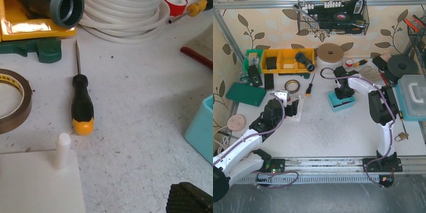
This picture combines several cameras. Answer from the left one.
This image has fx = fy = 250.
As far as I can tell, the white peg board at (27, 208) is 23.5 cm from the camera.
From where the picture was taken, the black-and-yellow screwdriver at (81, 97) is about 32.6 cm away.
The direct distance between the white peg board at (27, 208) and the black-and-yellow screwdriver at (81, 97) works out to 15.1 cm.
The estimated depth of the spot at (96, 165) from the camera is 29.7 cm.
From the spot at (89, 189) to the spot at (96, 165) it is 3.2 cm.
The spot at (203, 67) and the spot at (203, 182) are 22.3 cm apart.
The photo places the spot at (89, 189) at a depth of 27.6 cm.
